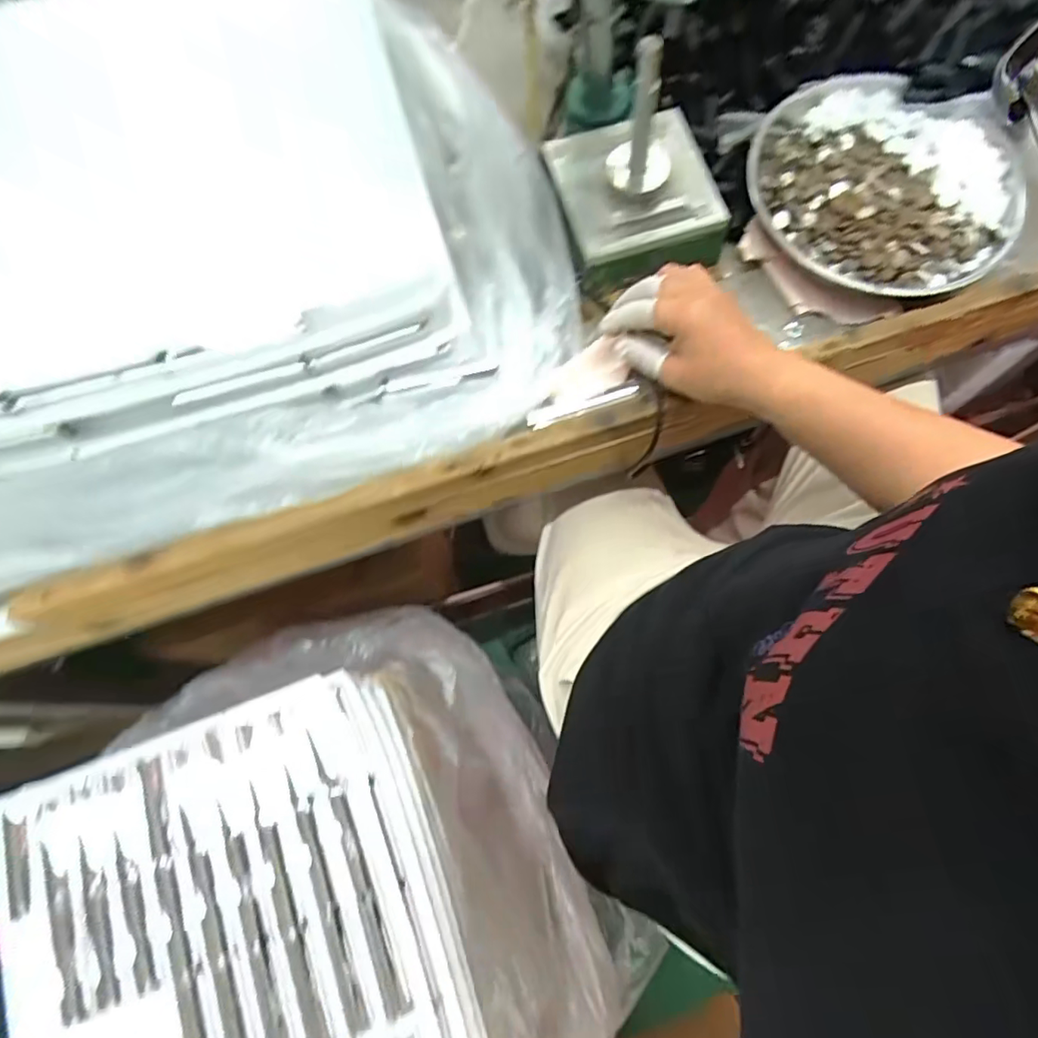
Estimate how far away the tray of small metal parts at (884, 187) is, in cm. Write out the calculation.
Endpoints: (747, 187), (1026, 187)
Real size ≈ 24.2 cm
Size in the image = 1026 − 747 = 279 px
Focal length ≈ 560 px
Depth = focal length × real size ÷ size in the image = 560 × 24.2 ÷ 279 = 48.6 cm
